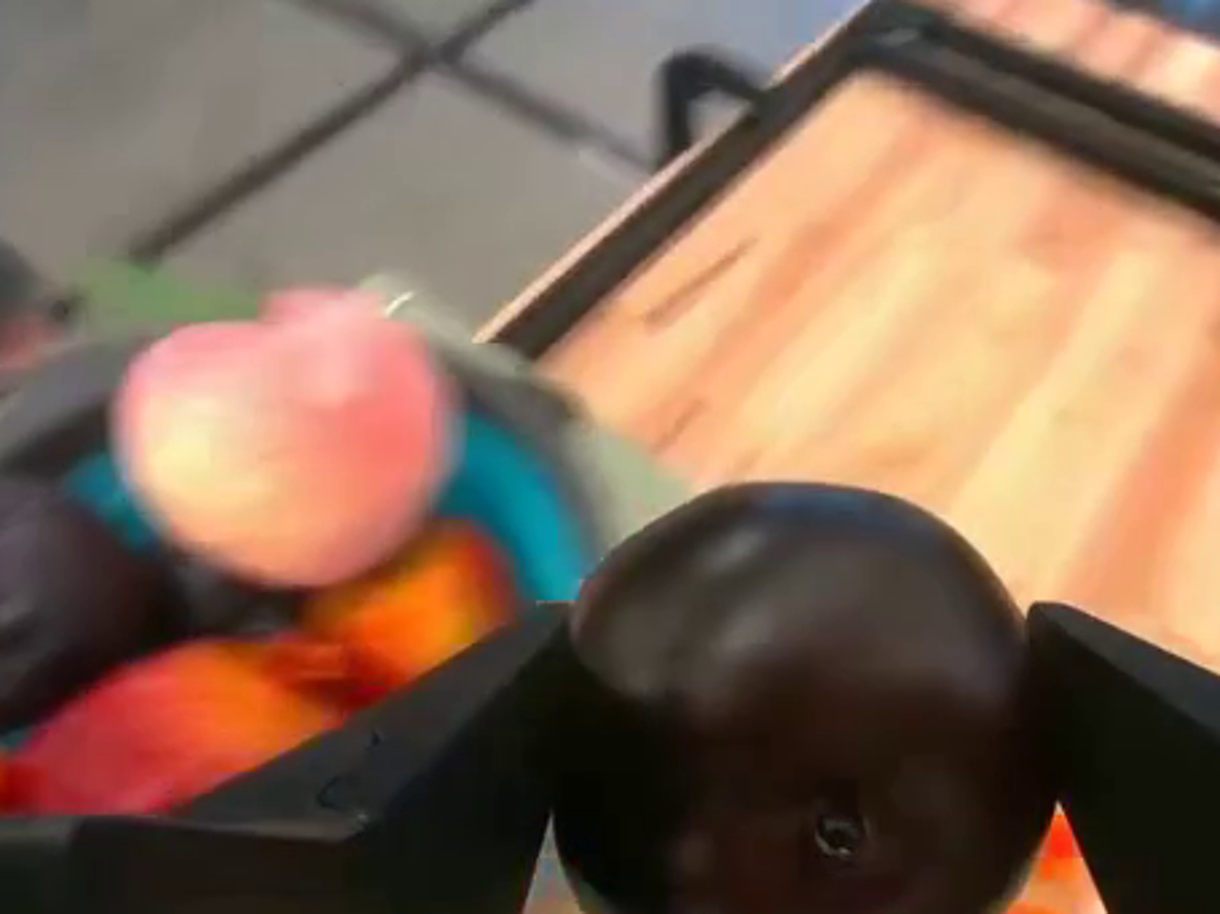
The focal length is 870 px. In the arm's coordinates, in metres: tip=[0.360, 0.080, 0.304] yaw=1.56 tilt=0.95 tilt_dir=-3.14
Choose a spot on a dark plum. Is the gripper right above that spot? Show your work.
Dark plum: pixel (795, 711)
Going straight down, the gripper lands at: (815, 643)
Error right in the picture ≈ -0.004 m
Error up in the picture ≈ -0.016 m
Picture right, in the arm's axes = (cos(yaw), sin(yaw)) = (cos(1.56), sin(1.56)) = (0.011, 1.000)
Picture up, in the arm's axes = (-sin(yaw), cos(yaw)) = (-1.000, 0.011)
Move = error right * picture right + error up * picture up = -0.004 * (0.011, 1.000) + (-0.016) * (-1.000, 0.011) = (0.016, -0.004) m
Target = tip + move = (0.360, 0.080) + (0.016, -0.004) = (0.376, 0.076) m
Length of the move = sqrt(0.016^2 + (-0.004)^2) = 0.016 m
Lined up (within 0.02 m)? 0.016 < 0.02, so yes
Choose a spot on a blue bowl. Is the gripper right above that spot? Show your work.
Blue bowl: pixel (516, 483)
Going straight down, the gripper lands at: (815, 643)
Error right in the picture ≈ -0.075 m
Error up in the picture ≈ 0.094 m
Picture right, in the arm's axes = (cos(yaw), sin(yaw)) = (cos(1.56), sin(1.56)) = (0.011, 1.000)
Picture up, in the arm's axes = (-sin(yaw), cos(yaw)) = (-1.000, 0.011)
Move = error right * picture right + error up * picture up = -0.075 * (0.011, 1.000) + 0.094 * (-1.000, 0.011) = (-0.095, -0.074) m
Target = tip + move = (0.360, 0.080) + (-0.095, -0.074) = (0.265, 0.006) m
Length of the move = sqrt((-0.095)^2 + (-0.074)^2) = 0.120 m
Lined up (within 0.02 m)? 0.120 >= 0.02, so no
